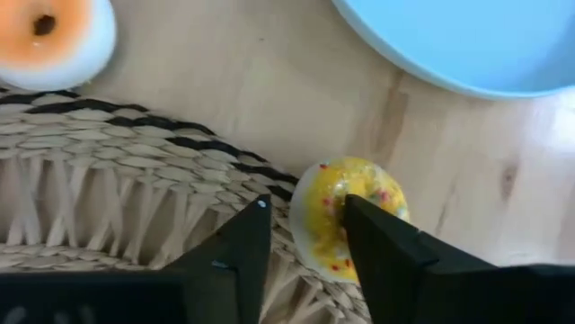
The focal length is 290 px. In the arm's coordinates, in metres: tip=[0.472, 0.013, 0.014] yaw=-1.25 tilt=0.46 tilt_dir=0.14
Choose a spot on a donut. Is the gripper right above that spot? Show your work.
Donut: at (322, 216)
Going straight down, the gripper lands at: (313, 211)
Gap right in the image ~ 0.002 m
Gap up in the image ~ -0.002 m
Image right, in the arm's axes = (cos(yaw), sin(yaw)) = (cos(-1.25), sin(-1.25)) = (0.315, -0.949)
Image up, in the arm's axes = (-sin(yaw), cos(yaw)) = (0.949, 0.315)
Move = gap right * image right + gap up * image up = 0.002 * (0.315, -0.949) + (-0.002) * (0.949, 0.315) = (-0.001, -0.003) m
Goal = tip + move = (0.472, 0.013) + (-0.001, -0.003) = (0.471, 0.010) m
Length of the move = sqrt((-0.001)**2 + (-0.003)**2) = 0.003 m
Lined up (within 0.02 m)? 0.003 < 0.02, so yes
